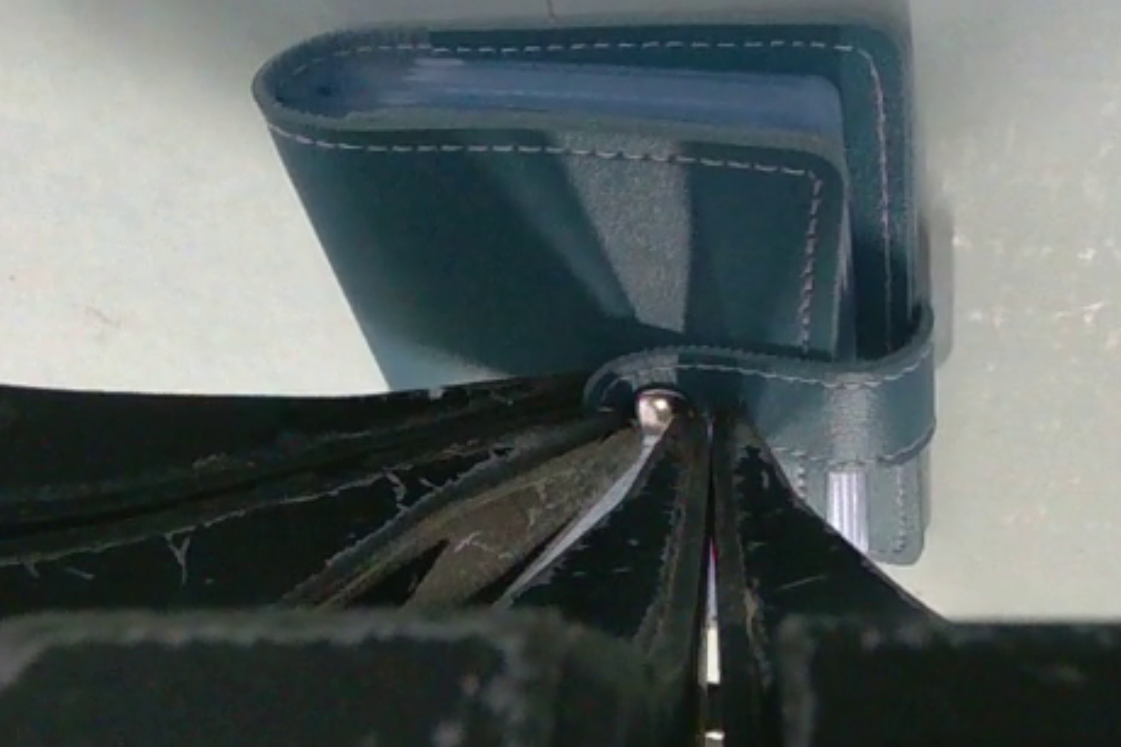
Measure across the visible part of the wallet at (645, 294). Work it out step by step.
True span ≈ 7.9 cm
Edges: (346, 294), (927, 294)
Apparent span = 927 − 346 = 581 px
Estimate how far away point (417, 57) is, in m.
0.129
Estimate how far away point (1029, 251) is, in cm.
13.5
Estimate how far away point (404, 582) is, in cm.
11.3
